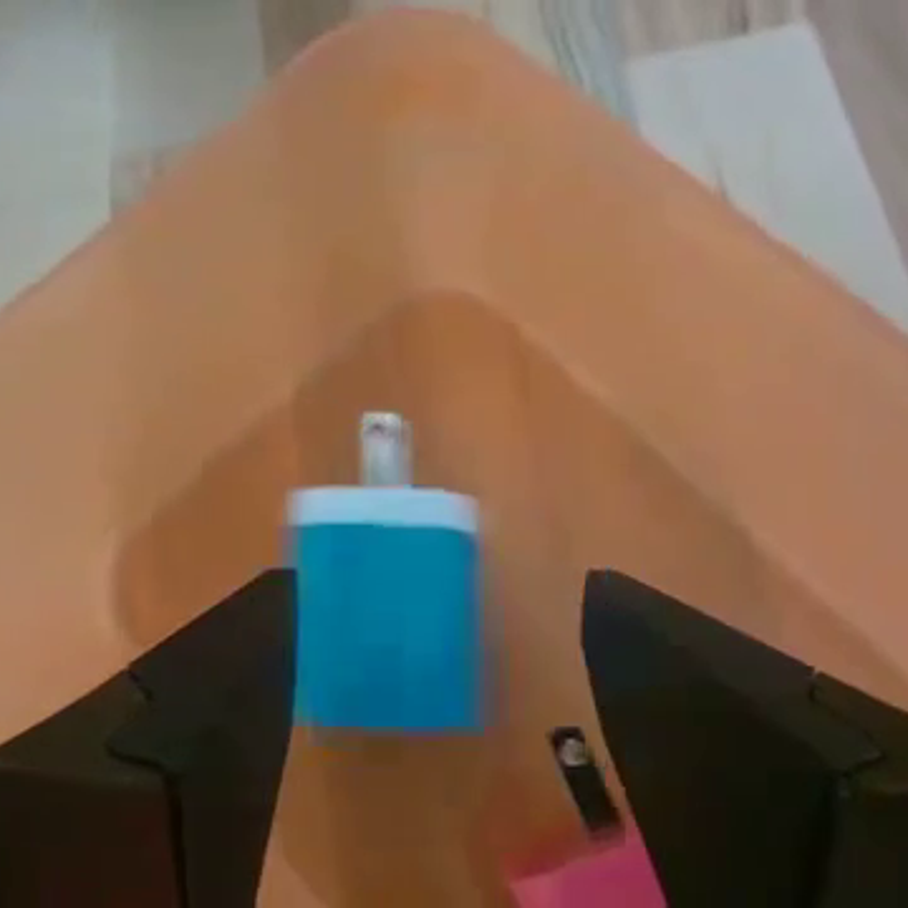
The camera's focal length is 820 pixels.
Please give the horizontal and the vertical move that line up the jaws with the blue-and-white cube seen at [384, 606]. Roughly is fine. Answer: 8 millimetres to the left, then 15 millimetres down.
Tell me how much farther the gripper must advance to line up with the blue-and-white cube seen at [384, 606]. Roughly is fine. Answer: 23 millimetres.
